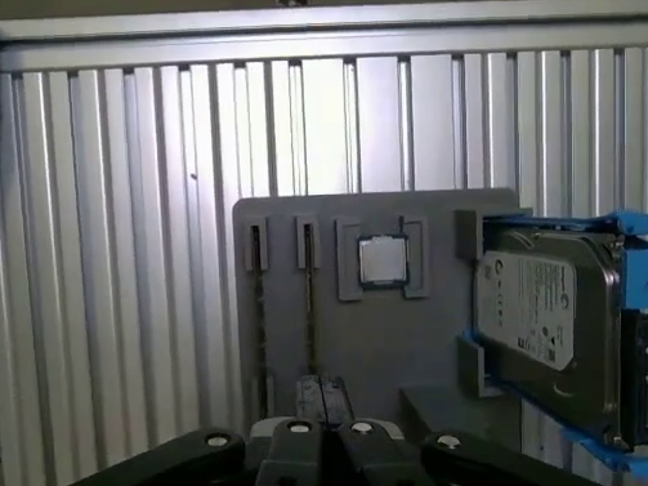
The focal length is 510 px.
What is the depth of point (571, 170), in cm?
37.3
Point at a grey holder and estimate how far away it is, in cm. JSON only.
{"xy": [371, 348], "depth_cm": 37.1}
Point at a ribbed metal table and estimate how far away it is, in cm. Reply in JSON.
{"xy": [99, 258], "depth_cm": 37.1}
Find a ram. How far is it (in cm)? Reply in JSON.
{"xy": [311, 310], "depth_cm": 36.6}
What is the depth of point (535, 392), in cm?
28.9
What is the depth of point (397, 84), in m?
0.365
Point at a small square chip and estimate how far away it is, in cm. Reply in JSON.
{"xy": [381, 261], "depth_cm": 35.6}
